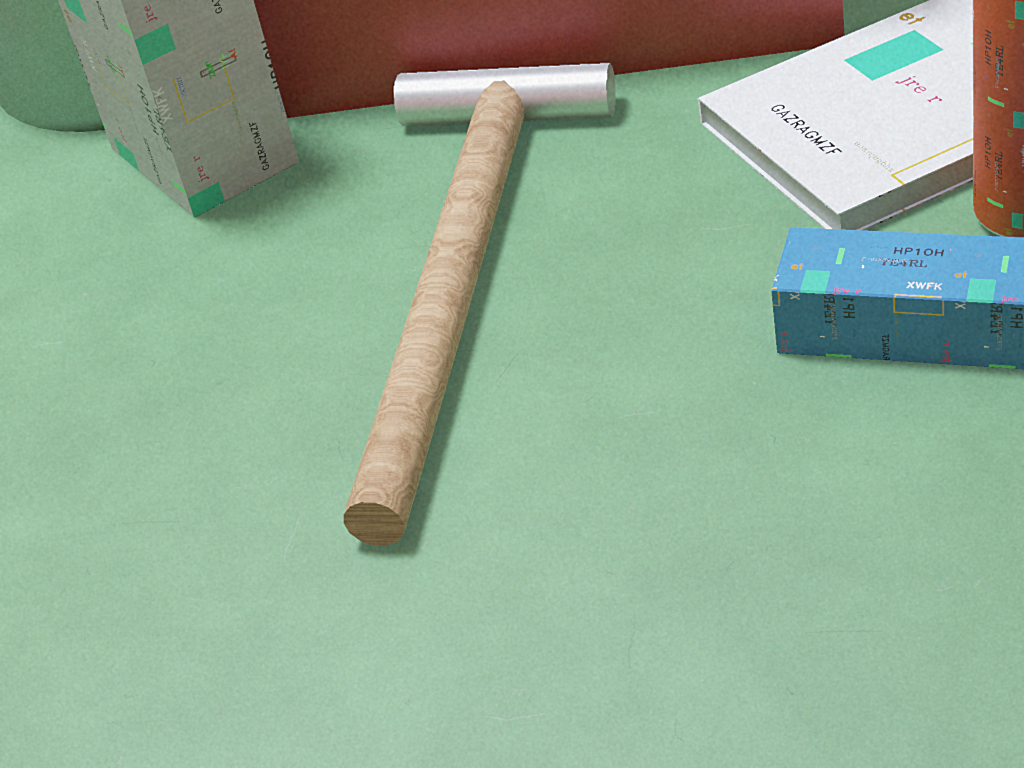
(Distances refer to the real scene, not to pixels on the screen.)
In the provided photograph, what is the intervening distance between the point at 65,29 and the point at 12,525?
12.18 inches

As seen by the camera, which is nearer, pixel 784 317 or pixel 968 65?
pixel 784 317

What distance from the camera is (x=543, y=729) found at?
0.667m

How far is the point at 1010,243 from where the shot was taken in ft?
2.530

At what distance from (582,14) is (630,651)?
0.395 metres

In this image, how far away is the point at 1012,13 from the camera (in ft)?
2.460

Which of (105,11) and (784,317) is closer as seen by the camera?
(784,317)

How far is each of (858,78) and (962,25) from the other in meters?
0.066

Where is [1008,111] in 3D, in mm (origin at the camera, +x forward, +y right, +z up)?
(781, 206, 113)

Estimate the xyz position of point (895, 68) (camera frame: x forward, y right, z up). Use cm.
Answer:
(91.7, 18.7, 15.4)

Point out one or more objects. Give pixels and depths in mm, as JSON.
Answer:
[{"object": "hammer", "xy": [454, 261], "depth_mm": 842}]

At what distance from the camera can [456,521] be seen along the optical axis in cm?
75.3

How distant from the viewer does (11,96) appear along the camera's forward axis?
1034 millimetres

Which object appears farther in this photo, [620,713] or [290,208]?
[290,208]

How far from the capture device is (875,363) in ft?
2.568

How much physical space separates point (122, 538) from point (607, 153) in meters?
0.314

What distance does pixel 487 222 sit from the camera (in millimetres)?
874

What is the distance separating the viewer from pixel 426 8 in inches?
37.74
